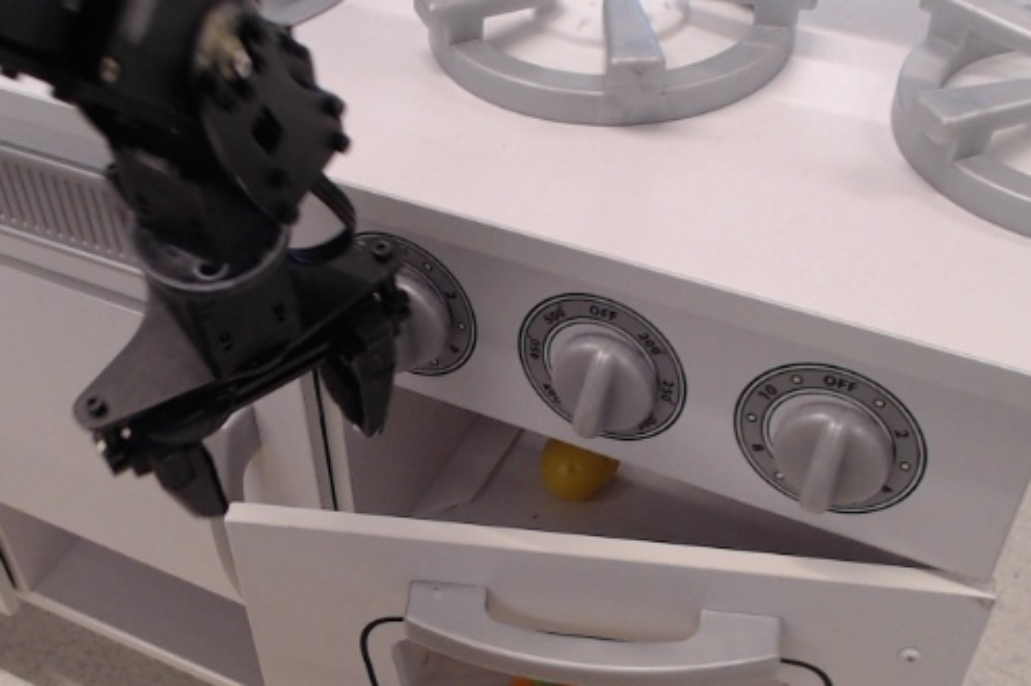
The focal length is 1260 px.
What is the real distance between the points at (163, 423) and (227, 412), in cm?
2.2
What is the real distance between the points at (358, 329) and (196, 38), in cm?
13.3
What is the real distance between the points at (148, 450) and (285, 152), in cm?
10.3
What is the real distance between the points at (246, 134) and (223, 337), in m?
0.075
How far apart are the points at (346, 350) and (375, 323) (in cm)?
1.2
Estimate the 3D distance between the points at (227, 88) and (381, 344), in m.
0.125
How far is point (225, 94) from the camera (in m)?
0.256
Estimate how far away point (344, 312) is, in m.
0.370
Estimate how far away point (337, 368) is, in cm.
39.8
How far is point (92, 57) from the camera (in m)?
0.225
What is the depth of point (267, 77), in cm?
26.7
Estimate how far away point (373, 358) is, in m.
0.375
